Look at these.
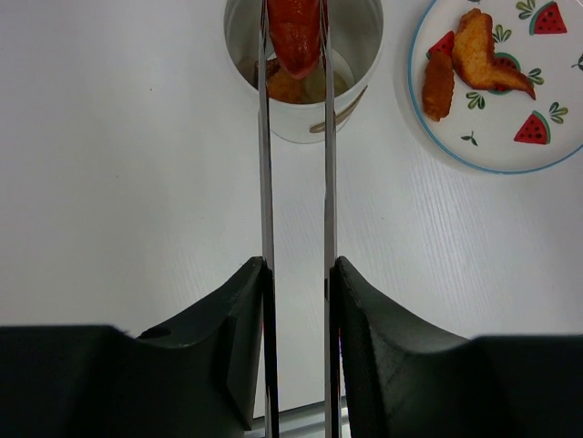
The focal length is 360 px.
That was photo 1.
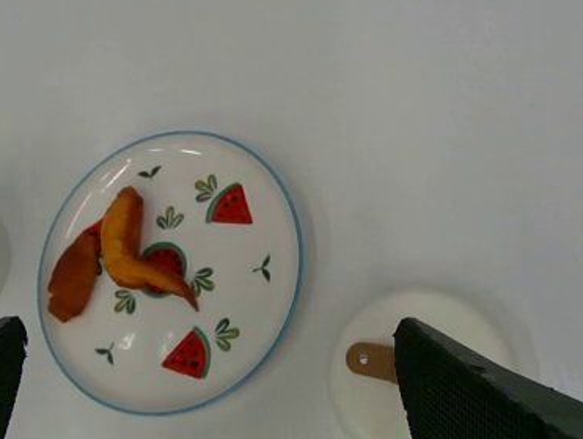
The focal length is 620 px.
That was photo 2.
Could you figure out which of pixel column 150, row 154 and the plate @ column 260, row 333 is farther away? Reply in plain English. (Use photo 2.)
Pixel column 150, row 154 is further.
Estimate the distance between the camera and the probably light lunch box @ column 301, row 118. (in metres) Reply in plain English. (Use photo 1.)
0.258 m from the camera.
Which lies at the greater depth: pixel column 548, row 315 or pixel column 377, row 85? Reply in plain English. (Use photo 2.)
It would be pixel column 377, row 85.
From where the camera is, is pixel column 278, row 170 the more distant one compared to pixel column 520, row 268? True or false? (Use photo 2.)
True.
